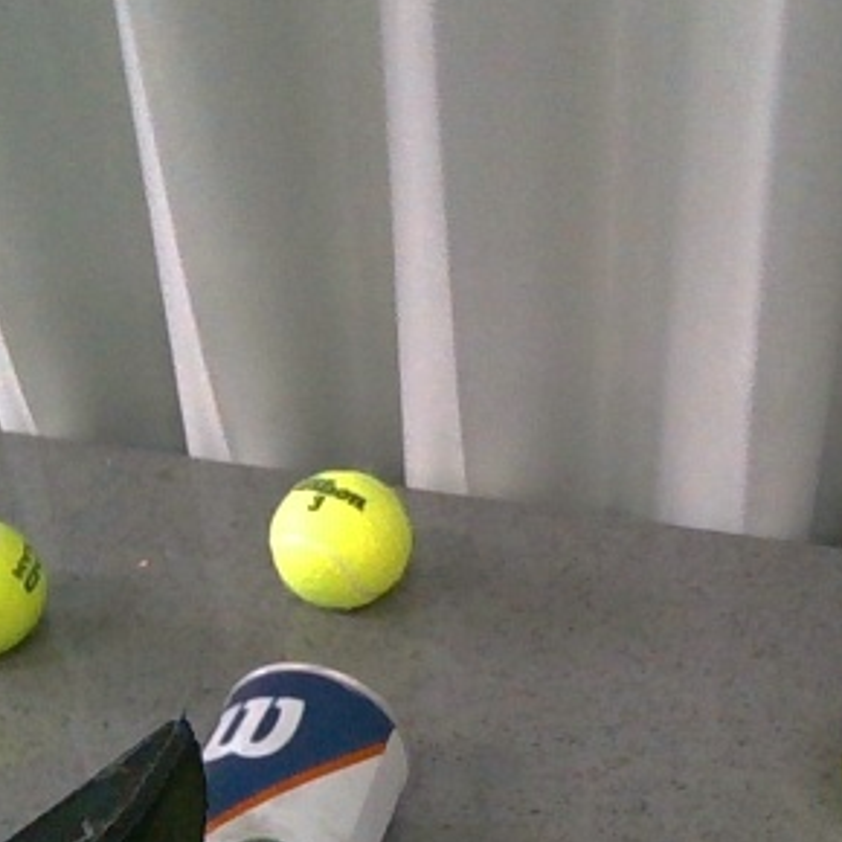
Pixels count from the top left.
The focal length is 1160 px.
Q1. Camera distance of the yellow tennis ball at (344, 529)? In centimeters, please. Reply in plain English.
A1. Along the camera's viewing axis, the yellow tennis ball at (344, 529) is 56.0 cm out.

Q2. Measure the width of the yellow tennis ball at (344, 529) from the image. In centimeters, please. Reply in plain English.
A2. The breadth of the yellow tennis ball at (344, 529) is about 6.8 cm.

